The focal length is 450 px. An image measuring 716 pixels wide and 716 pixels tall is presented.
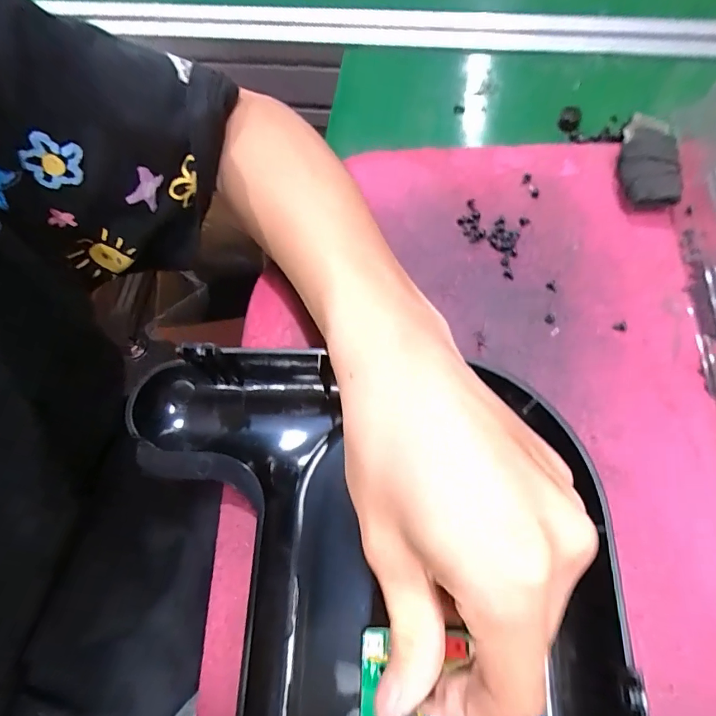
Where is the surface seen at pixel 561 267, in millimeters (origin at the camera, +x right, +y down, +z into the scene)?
(117, -52, 259)

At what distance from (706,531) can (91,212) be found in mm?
351

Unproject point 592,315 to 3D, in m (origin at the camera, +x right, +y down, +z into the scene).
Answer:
(0.130, -0.023, 0.248)

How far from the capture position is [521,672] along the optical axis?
0.386 ft

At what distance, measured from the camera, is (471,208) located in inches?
10.90

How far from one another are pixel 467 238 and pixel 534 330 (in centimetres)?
6.9

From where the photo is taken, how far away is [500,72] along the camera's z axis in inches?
12.92

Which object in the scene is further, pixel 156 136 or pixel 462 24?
pixel 462 24

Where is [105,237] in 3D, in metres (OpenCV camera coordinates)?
(-0.153, -0.074, 0.277)

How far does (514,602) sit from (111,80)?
0.278 metres

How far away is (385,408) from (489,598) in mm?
64

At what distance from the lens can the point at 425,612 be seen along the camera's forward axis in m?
0.146

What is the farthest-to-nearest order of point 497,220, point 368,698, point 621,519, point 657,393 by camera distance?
point 497,220 → point 657,393 → point 621,519 → point 368,698

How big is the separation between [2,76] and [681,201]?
1.152ft

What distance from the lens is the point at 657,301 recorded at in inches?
9.88

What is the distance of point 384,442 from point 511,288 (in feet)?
0.498

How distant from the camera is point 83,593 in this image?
337 mm

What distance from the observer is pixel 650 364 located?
9.31 inches

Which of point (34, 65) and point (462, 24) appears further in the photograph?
point (462, 24)

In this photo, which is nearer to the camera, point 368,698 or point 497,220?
point 368,698

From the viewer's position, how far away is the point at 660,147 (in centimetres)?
26.2

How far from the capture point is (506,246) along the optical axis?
0.875ft

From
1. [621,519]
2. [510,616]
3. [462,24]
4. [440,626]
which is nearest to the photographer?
[510,616]
